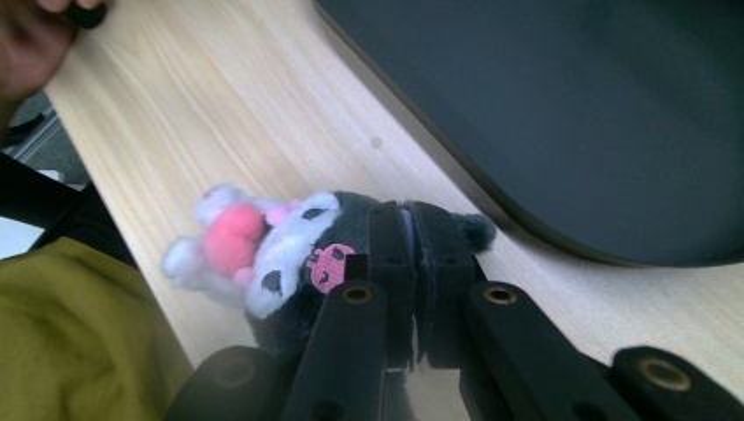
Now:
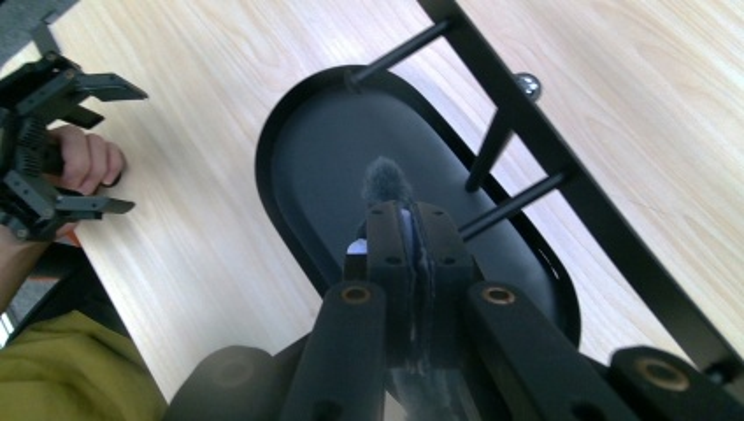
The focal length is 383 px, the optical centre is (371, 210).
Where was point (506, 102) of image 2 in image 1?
out of view
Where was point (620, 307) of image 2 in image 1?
out of view
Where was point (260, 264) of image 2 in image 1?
[294, 87]
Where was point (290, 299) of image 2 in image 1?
[340, 128]
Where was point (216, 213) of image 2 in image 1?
[231, 33]
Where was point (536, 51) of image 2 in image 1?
out of view
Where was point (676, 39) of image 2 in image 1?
out of view
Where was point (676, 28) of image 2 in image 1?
out of view
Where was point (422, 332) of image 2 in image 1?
on the gripper
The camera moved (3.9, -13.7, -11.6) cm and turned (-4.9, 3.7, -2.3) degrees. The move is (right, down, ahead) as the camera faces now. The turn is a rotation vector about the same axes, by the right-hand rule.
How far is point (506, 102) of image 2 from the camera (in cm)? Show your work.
In image 1: out of view, so can't triangulate
Depth by eye ≈ 12.6 cm
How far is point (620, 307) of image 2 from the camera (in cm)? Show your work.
In image 1: out of view, so can't triangulate
Depth by eye ≈ 27.6 cm
